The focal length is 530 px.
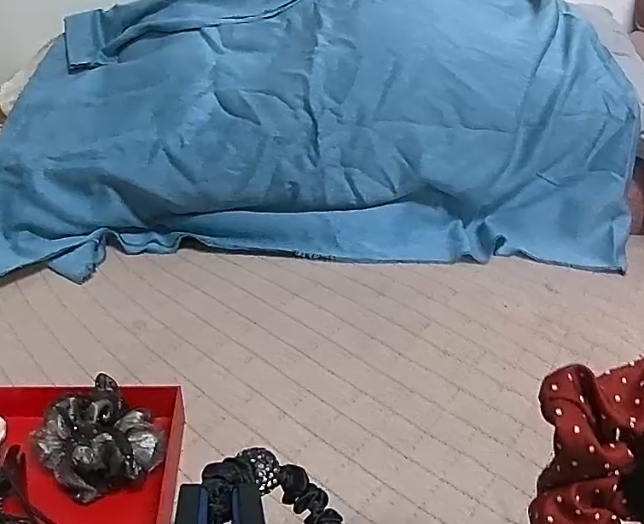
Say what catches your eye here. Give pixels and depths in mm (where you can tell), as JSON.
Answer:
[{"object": "bed", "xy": [396, 354], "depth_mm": 498}, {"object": "thin black ruched hair band", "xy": [315, 518]}, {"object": "blue cloth", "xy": [310, 125], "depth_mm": 659}]

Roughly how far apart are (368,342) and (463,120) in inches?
13.54

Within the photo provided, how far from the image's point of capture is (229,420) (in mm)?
410

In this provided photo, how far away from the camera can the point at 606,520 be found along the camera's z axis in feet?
0.429

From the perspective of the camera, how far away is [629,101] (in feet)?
2.252

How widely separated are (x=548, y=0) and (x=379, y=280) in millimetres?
590

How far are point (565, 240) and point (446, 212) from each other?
0.184 meters

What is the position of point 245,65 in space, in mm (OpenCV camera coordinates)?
(-101, -296, 738)

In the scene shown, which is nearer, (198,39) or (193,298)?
(193,298)

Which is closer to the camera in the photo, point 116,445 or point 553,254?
point 116,445

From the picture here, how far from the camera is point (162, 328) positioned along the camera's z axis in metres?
0.519

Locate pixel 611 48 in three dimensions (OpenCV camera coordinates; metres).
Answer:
(0.509, -0.386, 0.755)

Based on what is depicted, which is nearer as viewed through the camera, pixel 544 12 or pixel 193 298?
pixel 193 298

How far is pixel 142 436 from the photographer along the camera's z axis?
343mm

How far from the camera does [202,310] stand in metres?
0.550

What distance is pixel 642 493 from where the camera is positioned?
136 millimetres

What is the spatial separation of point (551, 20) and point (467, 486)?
70.9 centimetres

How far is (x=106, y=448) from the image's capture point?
0.314m
